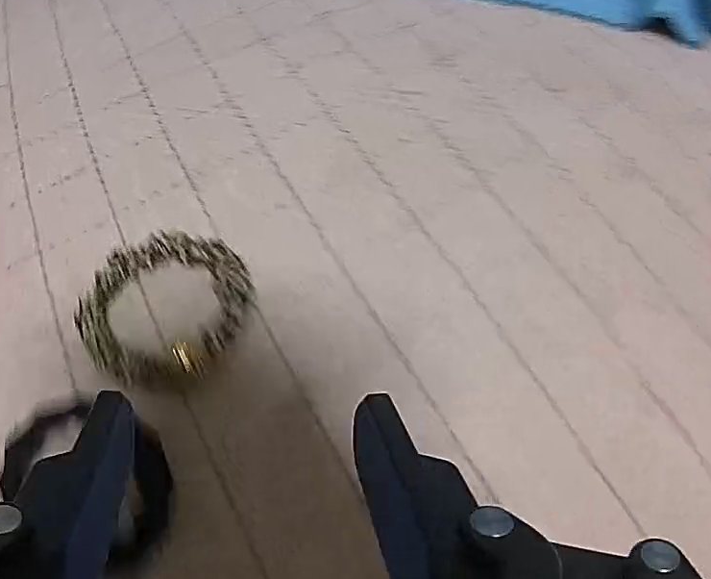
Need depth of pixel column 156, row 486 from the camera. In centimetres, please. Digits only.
15.6
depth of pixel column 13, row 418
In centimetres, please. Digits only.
16.6
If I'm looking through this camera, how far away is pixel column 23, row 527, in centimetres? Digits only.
6.8
